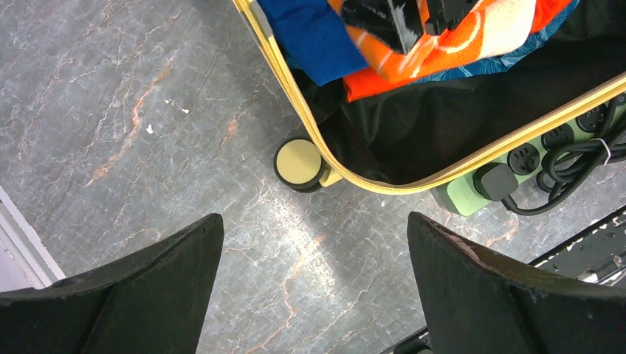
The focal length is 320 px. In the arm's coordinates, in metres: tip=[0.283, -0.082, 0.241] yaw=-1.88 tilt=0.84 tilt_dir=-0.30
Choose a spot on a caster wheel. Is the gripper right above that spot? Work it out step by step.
Caster wheel: pixel (298, 161)
Spot straight below the gripper: (317, 187)
Gap right in the picture: about -0.018 m
Gap up in the picture: about 0.028 m
Picture right, in the arm's axes = (cos(yaw), sin(yaw)) = (cos(-1.88), sin(-1.88)) = (-0.304, -0.953)
Picture up, in the arm's axes = (-sin(yaw), cos(yaw)) = (0.953, -0.304)
Move = gap right * picture right + gap up * picture up = -0.018 * (-0.304, -0.953) + 0.028 * (0.953, -0.304) = (0.032, 0.009) m
Goal = tip + move = (0.283, -0.082) + (0.032, 0.009) = (0.315, -0.073) m
Distance to move = sqrt(0.032^2 + 0.009^2) = 0.033 m
Lined up (within 0.02 m)? 0.033 >= 0.02, so no
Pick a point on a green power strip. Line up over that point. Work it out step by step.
Green power strip: pixel (463, 202)
Spot straight below the gripper: (317, 187)
Gap right in the picture: about 0.165 m
Gap up in the picture: about -0.018 m
Picture right, in the arm's axes = (cos(yaw), sin(yaw)) = (cos(-1.88), sin(-1.88)) = (-0.304, -0.953)
Picture up, in the arm's axes = (-sin(yaw), cos(yaw)) = (0.953, -0.304)
Move = gap right * picture right + gap up * picture up = 0.165 * (-0.304, -0.953) + (-0.018) * (0.953, -0.304) = (-0.067, -0.152) m
Goal = tip + move = (0.283, -0.082) + (-0.067, -0.152) = (0.216, -0.234) m
Distance to move = sqrt((-0.067)^2 + (-0.152)^2) = 0.166 m
Lined up before the move (within 0.02 m)? 0.166 >= 0.02, so no
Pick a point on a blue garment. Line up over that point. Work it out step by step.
Blue garment: pixel (314, 40)
Spot straight below the gripper: (317, 187)
Gap right in the picture: about -0.002 m
Gap up in the picture: about 0.140 m
Picture right, in the arm's axes = (cos(yaw), sin(yaw)) = (cos(-1.88), sin(-1.88)) = (-0.304, -0.953)
Picture up, in the arm's axes = (-sin(yaw), cos(yaw)) = (0.953, -0.304)
Move = gap right * picture right + gap up * picture up = -0.002 * (-0.304, -0.953) + 0.140 * (0.953, -0.304) = (0.134, -0.041) m
Goal = tip + move = (0.283, -0.082) + (0.134, -0.041) = (0.417, -0.123) m
Distance to move = sqrt(0.134^2 + (-0.041)^2) = 0.140 m
Lined up before the move (within 0.02 m)? 0.140 >= 0.02, so no
